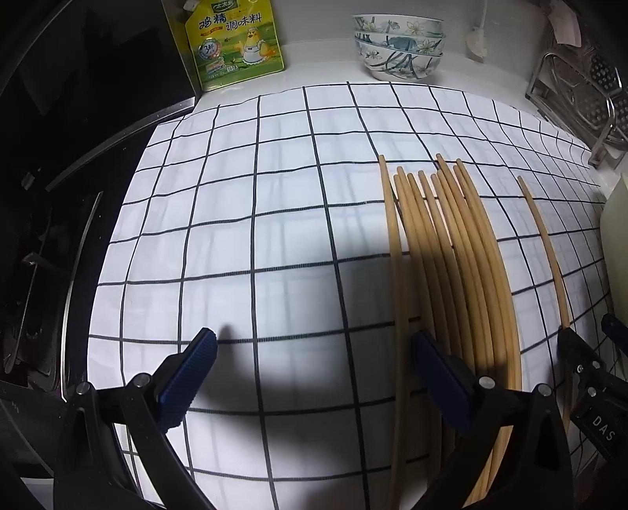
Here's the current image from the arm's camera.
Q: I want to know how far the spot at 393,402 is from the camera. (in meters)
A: From where the picture was taken, the spot at 393,402 is about 0.10 m away.
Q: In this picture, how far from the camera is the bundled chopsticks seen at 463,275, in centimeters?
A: The distance from the camera to the bundled chopsticks seen at 463,275 is 12 cm.
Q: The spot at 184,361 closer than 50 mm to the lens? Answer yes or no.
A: no
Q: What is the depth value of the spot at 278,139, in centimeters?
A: The spot at 278,139 sits 18 cm from the camera.
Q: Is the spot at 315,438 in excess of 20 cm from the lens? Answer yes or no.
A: no
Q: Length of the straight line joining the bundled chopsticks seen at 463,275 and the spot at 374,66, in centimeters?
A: distance from the bundled chopsticks seen at 463,275 to the spot at 374,66 is roughly 27 cm
